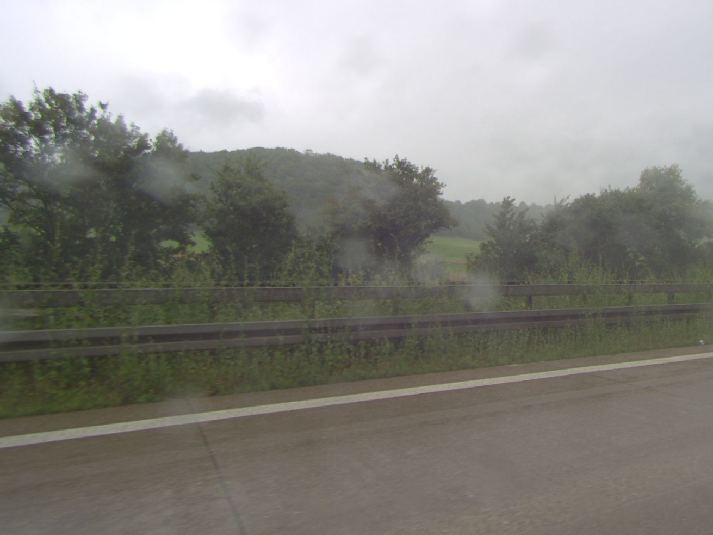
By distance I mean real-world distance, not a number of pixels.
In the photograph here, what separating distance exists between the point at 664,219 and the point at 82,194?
4986cm

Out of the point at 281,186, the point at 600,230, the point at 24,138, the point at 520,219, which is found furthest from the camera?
the point at 600,230

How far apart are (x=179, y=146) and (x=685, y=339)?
26.1m

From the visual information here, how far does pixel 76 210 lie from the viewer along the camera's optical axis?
94.9ft

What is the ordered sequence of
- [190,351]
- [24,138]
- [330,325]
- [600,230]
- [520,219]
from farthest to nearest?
[600,230], [520,219], [24,138], [330,325], [190,351]

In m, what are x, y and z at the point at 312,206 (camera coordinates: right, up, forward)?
(-2.74, 3.84, 35.56)

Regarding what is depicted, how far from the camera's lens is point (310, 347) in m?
6.98

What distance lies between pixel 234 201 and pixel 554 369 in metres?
26.5

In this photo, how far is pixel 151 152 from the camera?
2767 cm

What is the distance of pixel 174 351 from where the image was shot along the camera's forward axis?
21.9 feet

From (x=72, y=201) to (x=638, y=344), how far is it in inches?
970

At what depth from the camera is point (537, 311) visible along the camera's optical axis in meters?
8.78

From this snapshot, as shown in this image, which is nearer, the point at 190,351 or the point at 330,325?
the point at 190,351

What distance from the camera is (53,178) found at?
24905 millimetres

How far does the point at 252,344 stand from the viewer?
281 inches

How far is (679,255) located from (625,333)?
4656cm

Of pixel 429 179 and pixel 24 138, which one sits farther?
pixel 429 179

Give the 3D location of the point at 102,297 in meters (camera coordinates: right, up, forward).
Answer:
(-2.85, -0.32, 6.52)

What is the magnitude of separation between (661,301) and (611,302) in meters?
1.57

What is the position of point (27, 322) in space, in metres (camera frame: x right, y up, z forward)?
(-3.47, -0.56, 6.21)

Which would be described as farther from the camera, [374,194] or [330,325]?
[374,194]

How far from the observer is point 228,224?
2959 centimetres

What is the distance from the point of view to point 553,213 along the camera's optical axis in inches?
1685
